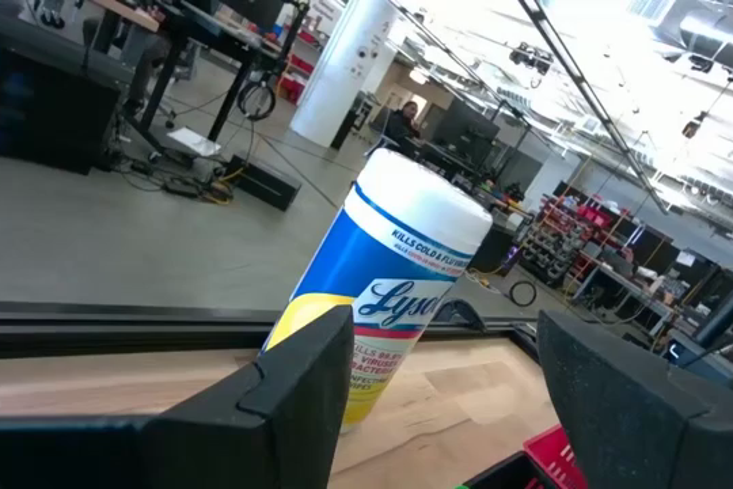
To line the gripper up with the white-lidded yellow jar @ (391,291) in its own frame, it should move 0.02 meters to the left and 0.07 meters down.
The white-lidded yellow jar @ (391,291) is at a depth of 0.29 meters.
